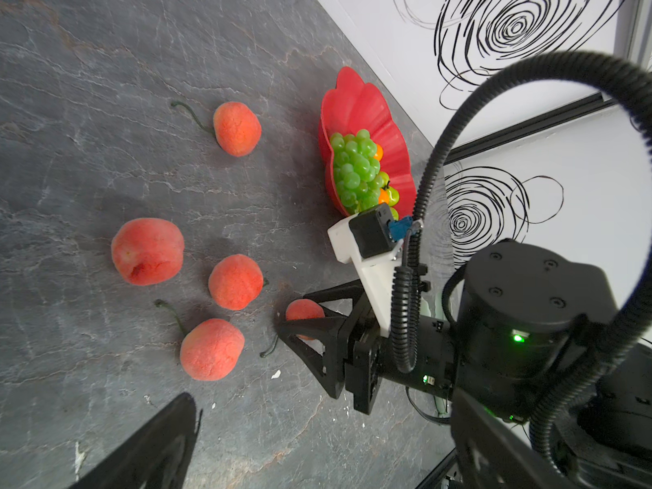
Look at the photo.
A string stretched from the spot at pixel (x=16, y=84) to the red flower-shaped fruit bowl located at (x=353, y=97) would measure 35.3cm.
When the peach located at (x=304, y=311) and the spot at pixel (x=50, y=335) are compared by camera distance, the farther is the peach located at (x=304, y=311).
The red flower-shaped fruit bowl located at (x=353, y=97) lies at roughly 41.0cm from the camera.
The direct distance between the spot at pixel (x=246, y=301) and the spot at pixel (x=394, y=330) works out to 12.0cm.
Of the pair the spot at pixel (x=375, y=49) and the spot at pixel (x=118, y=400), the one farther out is the spot at pixel (x=375, y=49).
